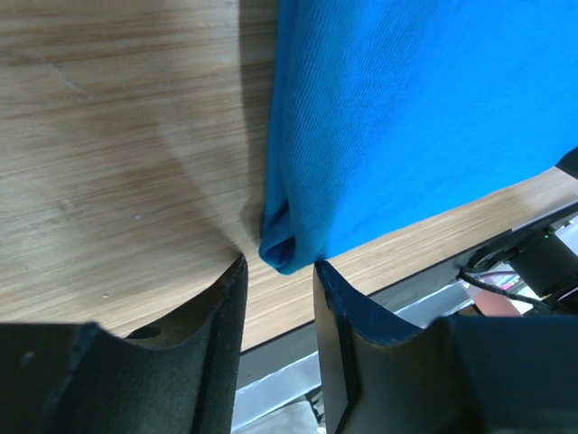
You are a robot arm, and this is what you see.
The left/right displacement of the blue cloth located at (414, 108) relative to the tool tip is 4 centimetres right.
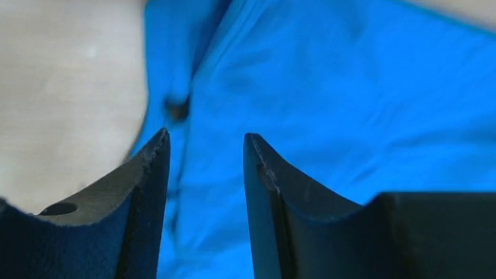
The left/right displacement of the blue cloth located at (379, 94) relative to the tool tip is 12 centimetres right.
